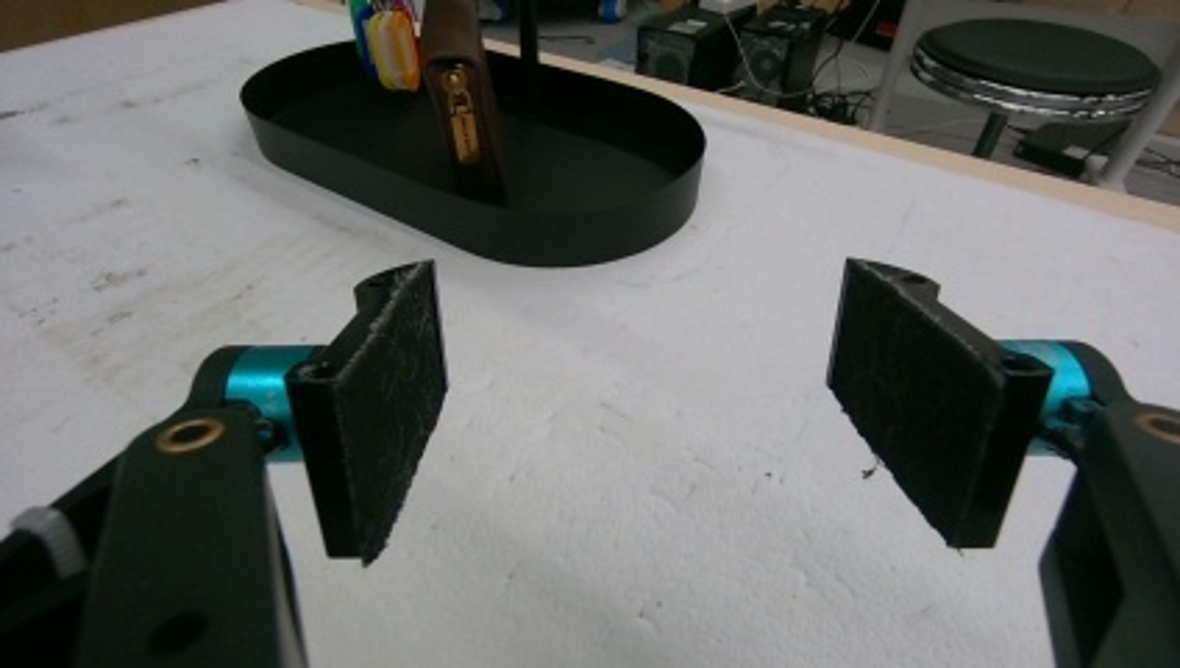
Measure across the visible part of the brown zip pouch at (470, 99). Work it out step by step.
Actual span ≈ 2.6 cm
Edges: (435, 107), (492, 95)
Span in pixels = √((492 − 435)² + (107 − 95)²) = 58 px
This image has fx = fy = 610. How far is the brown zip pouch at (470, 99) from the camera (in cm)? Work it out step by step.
Depth = focal length × actual span ÷ span in pixels = 610 × 2.6 ÷ 58 = 27.3 cm
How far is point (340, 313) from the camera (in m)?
0.256
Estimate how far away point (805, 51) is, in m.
1.626
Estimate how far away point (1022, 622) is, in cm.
16.3
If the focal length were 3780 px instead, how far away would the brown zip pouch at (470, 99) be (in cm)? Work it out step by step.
Depth = focal length × actual span ÷ span in pixels = 3780 × 2.6 ÷ 58 = 169.4 cm
